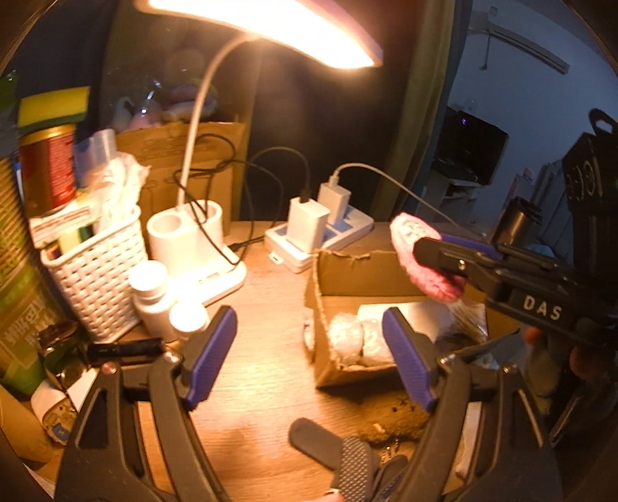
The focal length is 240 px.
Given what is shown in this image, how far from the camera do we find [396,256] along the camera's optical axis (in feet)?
0.84

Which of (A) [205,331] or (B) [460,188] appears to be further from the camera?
(B) [460,188]

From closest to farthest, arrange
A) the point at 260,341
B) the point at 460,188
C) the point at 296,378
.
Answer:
the point at 296,378 < the point at 260,341 < the point at 460,188

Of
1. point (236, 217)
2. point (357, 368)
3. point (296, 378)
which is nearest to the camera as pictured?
point (357, 368)

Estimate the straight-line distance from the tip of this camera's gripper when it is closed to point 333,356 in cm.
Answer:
5.1

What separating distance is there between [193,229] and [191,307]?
97 mm

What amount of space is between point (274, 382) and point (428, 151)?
106.5 centimetres

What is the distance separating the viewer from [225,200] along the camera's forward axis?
304 millimetres

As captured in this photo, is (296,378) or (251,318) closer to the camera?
(296,378)

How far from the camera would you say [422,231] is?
15.6 cm

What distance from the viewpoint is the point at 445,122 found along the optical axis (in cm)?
122.0

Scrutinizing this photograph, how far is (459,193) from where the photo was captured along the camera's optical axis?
122.9 centimetres

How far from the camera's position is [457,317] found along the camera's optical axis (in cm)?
24.3

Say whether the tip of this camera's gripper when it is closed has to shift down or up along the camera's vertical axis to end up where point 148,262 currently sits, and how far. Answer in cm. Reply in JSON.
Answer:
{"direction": "up", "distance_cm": 2.4}

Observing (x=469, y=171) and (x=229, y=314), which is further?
(x=469, y=171)

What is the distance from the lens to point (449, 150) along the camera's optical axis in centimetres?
142.7

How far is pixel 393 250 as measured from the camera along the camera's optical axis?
394 millimetres

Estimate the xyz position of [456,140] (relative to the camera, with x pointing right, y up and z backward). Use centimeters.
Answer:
(114.0, 83.4, -139.8)

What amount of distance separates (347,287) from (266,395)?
150mm

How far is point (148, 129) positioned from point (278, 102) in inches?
19.18

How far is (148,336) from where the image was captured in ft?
0.61

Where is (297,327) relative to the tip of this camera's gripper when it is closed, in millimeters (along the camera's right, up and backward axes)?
(-9, -48, -113)

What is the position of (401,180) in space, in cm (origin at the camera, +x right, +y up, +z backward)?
(38.3, 28.2, -88.0)

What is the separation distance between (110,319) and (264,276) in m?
0.19

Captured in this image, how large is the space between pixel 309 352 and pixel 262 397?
0.207 ft

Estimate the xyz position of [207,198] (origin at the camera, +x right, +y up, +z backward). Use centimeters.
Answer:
(-11.8, 6.1, -26.0)

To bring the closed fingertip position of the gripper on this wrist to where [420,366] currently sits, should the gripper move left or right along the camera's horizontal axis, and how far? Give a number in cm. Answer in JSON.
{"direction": "right", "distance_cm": 4.1}
